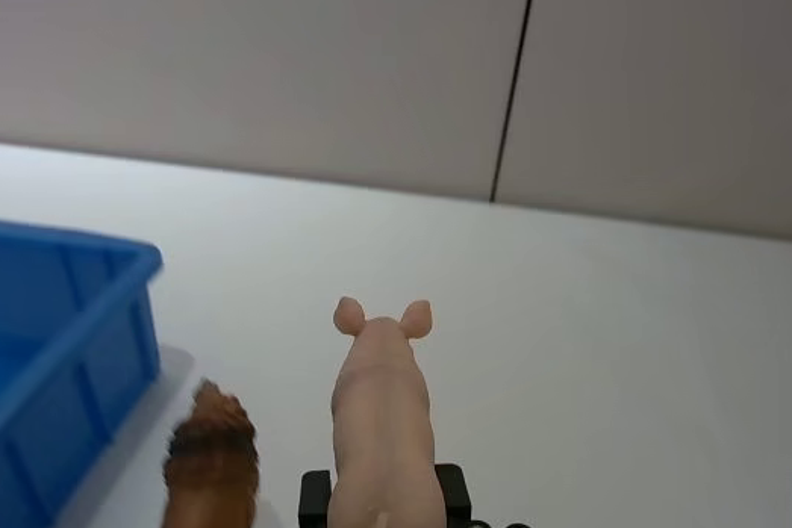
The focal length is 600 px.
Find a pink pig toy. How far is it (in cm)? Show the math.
Location: (386, 509)
Edges: (335, 451), (434, 454)
Size in the image = √((434 − 335)² + (454 − 451)²) = 99 px
Real size ≈ 2.6 cm
Distance = focal length × real size ÷ size in the image = 600 × 2.6 ÷ 99 = 15.8 cm
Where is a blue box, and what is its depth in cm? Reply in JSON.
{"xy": [26, 427], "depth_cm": 21.6}
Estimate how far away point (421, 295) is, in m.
0.404
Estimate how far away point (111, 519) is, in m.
0.253
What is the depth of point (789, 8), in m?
0.403
